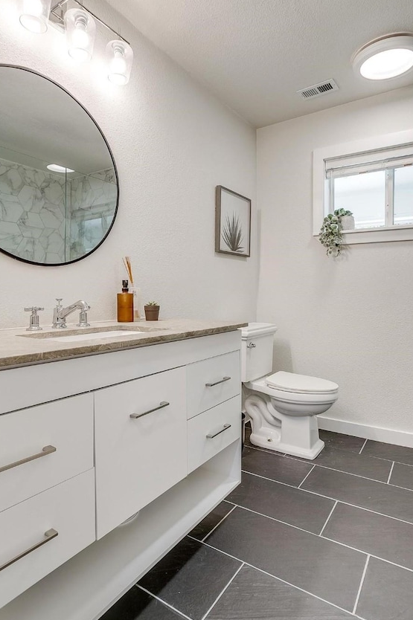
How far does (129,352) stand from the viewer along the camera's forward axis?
3.47 feet

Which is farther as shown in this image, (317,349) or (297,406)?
(317,349)

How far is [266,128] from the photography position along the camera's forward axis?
2936mm

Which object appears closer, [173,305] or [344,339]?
[173,305]

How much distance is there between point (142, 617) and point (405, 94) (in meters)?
3.10

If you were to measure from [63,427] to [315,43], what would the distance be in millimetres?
2269

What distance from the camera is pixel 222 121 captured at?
2534mm

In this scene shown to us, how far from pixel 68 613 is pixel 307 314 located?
2297 mm

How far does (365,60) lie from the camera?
202 centimetres

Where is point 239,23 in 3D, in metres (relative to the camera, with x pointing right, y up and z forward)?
(0.17, 1.46, 1.81)

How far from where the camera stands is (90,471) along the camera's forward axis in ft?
3.07

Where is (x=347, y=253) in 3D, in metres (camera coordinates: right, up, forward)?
(1.03, 0.42, 2.59)

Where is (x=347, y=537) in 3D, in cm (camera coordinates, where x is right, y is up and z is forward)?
(59, -95, 147)

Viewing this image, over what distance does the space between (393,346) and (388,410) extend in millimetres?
454

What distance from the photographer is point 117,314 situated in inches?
67.9

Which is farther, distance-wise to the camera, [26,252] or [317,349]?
[317,349]

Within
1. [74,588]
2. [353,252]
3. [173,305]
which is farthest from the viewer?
[353,252]

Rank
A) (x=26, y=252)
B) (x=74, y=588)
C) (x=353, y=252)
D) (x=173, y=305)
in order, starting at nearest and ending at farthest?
(x=74, y=588) → (x=26, y=252) → (x=173, y=305) → (x=353, y=252)

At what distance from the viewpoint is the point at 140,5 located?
169cm

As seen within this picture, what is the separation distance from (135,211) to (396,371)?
200 centimetres

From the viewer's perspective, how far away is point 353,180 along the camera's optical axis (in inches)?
104

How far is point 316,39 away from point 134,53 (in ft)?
3.22

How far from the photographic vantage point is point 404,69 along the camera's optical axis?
2.10 meters
